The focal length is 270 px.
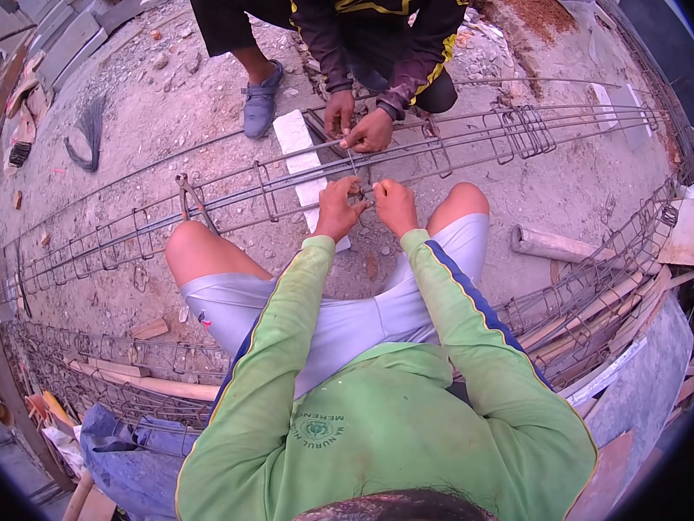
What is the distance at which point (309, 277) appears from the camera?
429 millimetres

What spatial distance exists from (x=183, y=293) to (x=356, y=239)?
0.482 metres

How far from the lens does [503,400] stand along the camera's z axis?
0.244 metres

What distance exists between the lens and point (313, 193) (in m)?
0.577

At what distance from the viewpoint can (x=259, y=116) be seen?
690 mm

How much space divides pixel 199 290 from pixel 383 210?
0.361 meters

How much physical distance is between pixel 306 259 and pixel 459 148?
2.036 ft

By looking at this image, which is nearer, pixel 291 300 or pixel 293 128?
pixel 291 300

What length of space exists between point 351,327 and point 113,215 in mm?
1009

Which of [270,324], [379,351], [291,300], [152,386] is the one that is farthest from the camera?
[152,386]

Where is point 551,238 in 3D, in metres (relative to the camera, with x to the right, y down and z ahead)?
(0.657, -0.038, 0.668)

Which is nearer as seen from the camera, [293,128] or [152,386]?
[293,128]

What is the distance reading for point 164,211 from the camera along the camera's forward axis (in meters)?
0.766

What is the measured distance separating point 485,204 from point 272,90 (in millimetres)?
688

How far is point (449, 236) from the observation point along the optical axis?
19.82 inches

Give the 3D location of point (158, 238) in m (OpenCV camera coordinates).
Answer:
(-0.661, -0.052, 0.764)

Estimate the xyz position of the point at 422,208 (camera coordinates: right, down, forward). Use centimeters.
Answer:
(22.9, -15.2, 77.0)

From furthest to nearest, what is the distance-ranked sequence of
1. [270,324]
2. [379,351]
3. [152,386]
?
[152,386], [379,351], [270,324]

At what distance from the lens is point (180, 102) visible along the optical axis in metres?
0.709

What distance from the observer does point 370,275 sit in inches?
30.57

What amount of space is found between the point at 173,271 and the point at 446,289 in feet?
1.527

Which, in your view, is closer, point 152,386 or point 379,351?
point 379,351

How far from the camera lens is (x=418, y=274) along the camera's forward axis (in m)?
0.453
